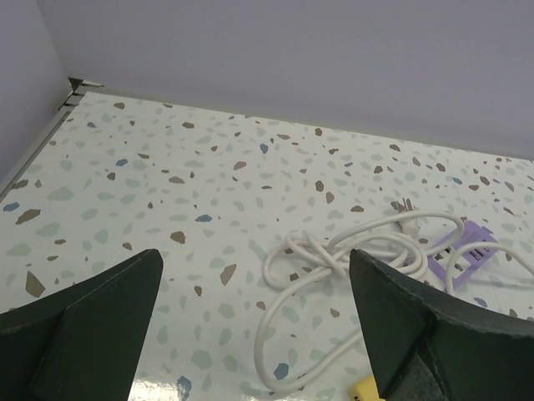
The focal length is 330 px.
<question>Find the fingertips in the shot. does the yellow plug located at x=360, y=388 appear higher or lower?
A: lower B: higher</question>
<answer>A</answer>
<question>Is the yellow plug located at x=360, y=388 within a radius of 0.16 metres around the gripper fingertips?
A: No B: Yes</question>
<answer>A</answer>
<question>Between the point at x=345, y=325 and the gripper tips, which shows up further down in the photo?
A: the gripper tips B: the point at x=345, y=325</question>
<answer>B</answer>
